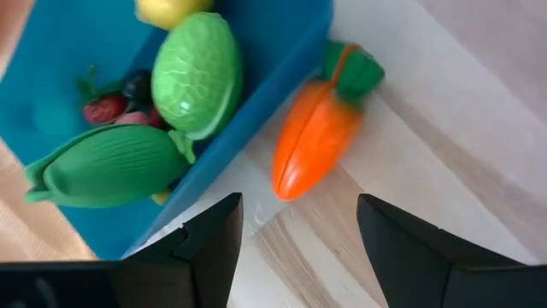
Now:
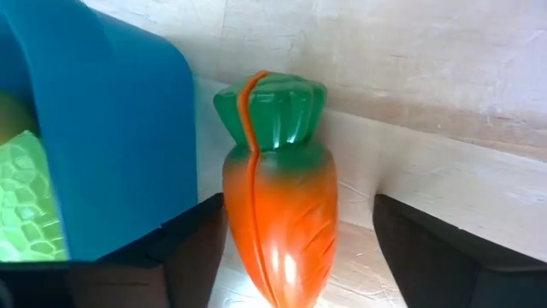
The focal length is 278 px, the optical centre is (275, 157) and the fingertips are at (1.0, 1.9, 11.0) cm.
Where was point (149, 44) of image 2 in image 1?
out of view
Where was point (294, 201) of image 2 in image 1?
[331, 118]
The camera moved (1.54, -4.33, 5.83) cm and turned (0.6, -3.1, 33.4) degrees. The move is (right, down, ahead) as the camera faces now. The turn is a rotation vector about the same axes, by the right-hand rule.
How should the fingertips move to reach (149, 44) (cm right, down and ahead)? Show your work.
In image 1: out of view, so can't triangulate
Estimated depth ≈ 9.9 cm
Right of the camera = (x - centre x) · depth / focal length = (149 - 275) · 9.9 / 278 = -4.5 cm
Down from the camera = (y - centre y) · depth / focal length = (44 - 157) · 9.9 / 278 = -4.0 cm
Offset = (right, down, depth) - fingertips = (-4.5, -4.0, 9.9) - (1.0, 1.9, 11.0) = (-5.5, -5.9, -1.1) cm
Between the fingers? no
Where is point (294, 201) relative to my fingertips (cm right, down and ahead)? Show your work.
In image 1: (331, 118)
Lens distortion: small
Without the rotation = (331, 118) rotated by (-0.6, 3.1, -33.4) degrees = (316, 92)
Disparity in y = 92 - 201 = -109 px
Pixels from centre = 92 - 157 = -65 px
Depth = (focal length · move down - pixels from centre · move ahead) / disparity = (278 · (-4.33) - (-65) · 5.83) / (-109) = (-1203.74 - (-378.95)) / (-109) = -824.79 / (-109) = 7.6 cm
Right of the camera = (x - centre x) · depth / focal length = (294 - 275) · 7.6 / 278 = 0.5 cm
Down from the camera = (y - centre y) · depth / focal length = (201 - 157) · 7.6 / 278 = 1.2 cm
Offset = (right, down, depth) - fingertips = (0.5, 1.2, 7.6) - (1.0, 1.9, 11.0) = (-0.5, -0.7, -3.4) cm
Between the fingers? no
